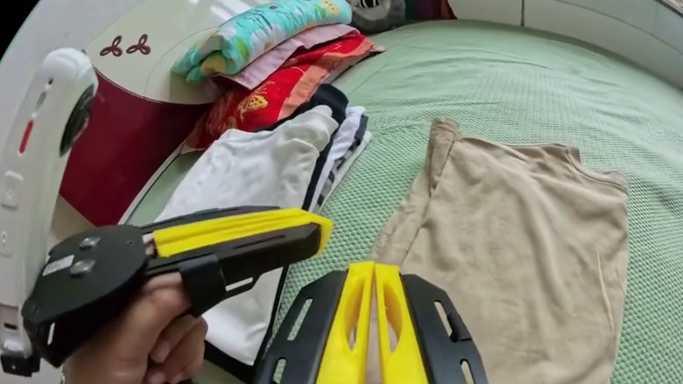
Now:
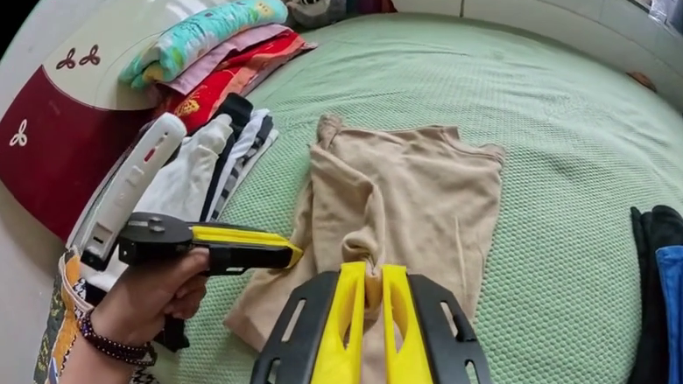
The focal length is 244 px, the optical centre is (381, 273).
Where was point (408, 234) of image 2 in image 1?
[555, 267]
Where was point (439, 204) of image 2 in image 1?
[578, 233]
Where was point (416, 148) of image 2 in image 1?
[543, 167]
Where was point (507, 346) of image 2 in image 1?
out of view
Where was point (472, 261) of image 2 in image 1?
[616, 301]
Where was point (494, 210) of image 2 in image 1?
[626, 244]
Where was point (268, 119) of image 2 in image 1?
[364, 118]
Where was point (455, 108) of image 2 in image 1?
[561, 126]
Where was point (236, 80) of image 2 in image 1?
[307, 77]
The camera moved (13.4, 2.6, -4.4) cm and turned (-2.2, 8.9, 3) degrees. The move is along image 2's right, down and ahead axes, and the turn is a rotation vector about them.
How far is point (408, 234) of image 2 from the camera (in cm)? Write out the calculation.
Match in image 1: (555, 267)
Lens distortion: too large to triangulate
Depth ~ 33.2 cm
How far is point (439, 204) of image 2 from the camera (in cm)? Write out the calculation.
Match in image 1: (578, 233)
Lens distortion: too large to triangulate
Depth ~ 34.3 cm
